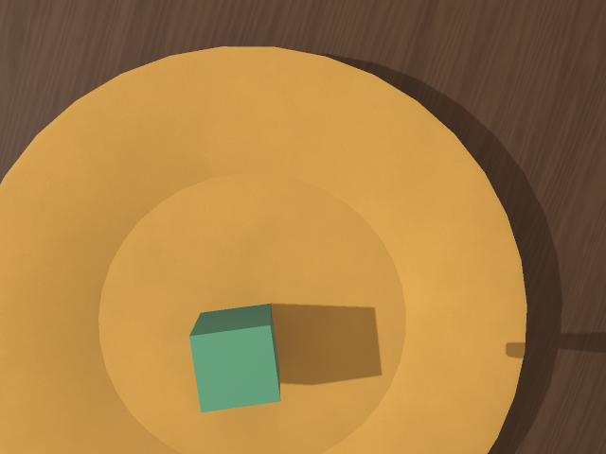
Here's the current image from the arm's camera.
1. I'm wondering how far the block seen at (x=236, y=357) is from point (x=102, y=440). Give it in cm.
8.9 cm
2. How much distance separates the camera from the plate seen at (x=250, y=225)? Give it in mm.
243 mm
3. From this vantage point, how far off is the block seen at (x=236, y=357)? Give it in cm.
21.5 cm
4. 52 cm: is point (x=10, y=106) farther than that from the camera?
No
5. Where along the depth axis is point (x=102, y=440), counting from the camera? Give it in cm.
24.7 cm
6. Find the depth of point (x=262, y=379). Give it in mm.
217 mm
